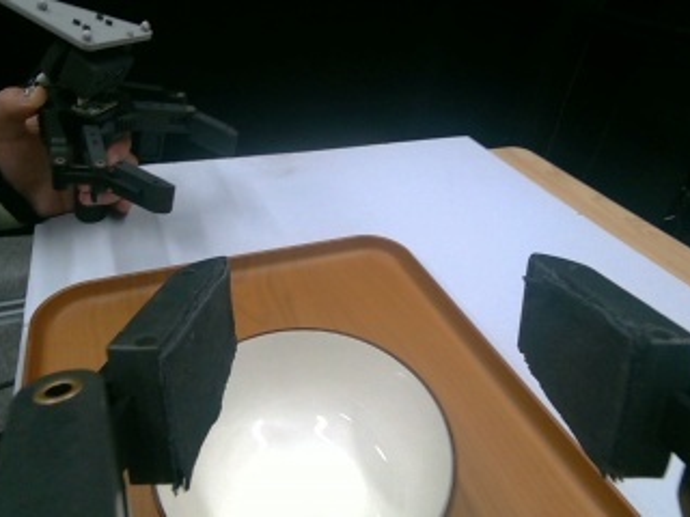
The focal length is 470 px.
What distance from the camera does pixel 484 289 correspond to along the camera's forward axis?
1.217 ft

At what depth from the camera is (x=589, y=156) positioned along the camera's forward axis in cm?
145.8

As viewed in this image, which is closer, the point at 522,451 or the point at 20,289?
the point at 522,451

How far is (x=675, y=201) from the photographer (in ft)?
4.979

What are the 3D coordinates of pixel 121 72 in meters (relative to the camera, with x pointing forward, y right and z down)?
(0.335, -0.162, -0.135)

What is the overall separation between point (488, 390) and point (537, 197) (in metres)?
0.292

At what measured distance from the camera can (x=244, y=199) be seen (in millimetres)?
445

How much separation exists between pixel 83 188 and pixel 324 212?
0.202 metres

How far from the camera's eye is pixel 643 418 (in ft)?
0.224

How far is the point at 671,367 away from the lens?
6.5 centimetres

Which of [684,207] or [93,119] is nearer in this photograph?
[93,119]

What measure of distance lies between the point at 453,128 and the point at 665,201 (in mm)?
713

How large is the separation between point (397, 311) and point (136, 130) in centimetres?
24.5

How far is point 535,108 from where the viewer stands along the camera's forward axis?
137.0 cm

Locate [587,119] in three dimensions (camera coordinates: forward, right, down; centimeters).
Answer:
(141.0, 72.7, -41.7)

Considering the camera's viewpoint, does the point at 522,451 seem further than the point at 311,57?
No

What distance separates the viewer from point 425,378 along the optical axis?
0.951 ft

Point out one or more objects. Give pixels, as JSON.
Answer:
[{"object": "bowl", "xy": [313, 429]}]
